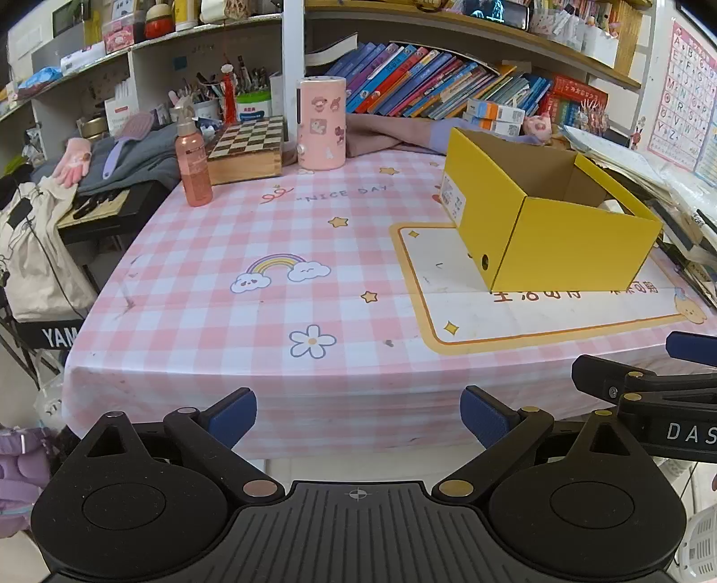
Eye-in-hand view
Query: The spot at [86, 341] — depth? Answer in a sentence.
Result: The distance from the camera to the spot at [86, 341] is 0.271 m.
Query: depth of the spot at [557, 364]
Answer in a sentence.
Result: The distance from the camera to the spot at [557, 364] comes out to 0.289 m.
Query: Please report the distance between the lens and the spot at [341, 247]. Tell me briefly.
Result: The spot at [341, 247] is at a depth of 0.392 m.
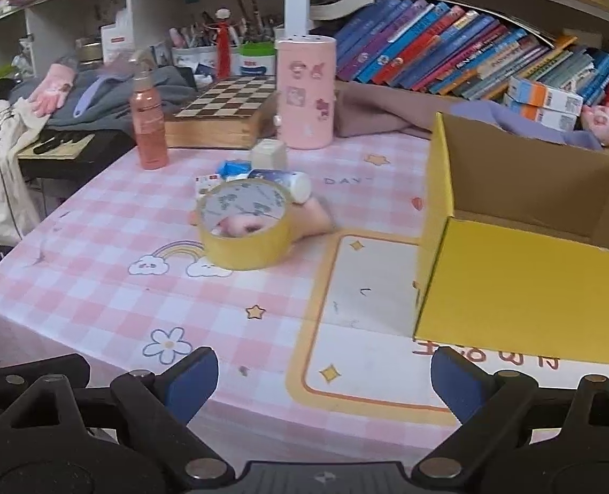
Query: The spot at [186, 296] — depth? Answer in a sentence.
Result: The distance from the camera to the spot at [186, 296] is 0.347 m.
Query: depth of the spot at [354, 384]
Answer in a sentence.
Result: The distance from the camera to the spot at [354, 384] comes out to 0.278 m.
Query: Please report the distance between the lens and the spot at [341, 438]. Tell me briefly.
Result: The spot at [341, 438] is at a depth of 0.249 m.
